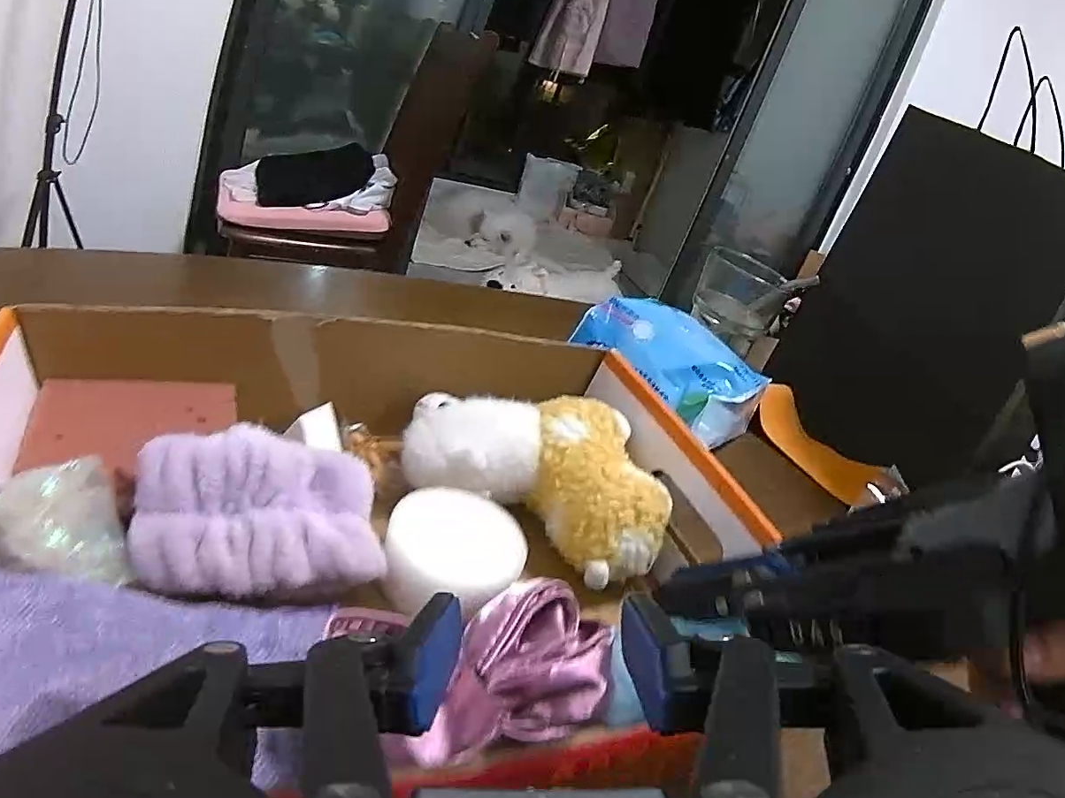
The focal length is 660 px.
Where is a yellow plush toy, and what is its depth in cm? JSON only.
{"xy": [603, 512], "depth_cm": 30.3}
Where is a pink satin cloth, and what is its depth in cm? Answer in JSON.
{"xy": [530, 675], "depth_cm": 21.4}
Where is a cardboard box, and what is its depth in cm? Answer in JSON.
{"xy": [289, 364], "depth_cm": 30.5}
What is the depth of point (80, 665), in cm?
14.5
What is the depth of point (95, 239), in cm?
137.0
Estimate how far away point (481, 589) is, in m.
0.252
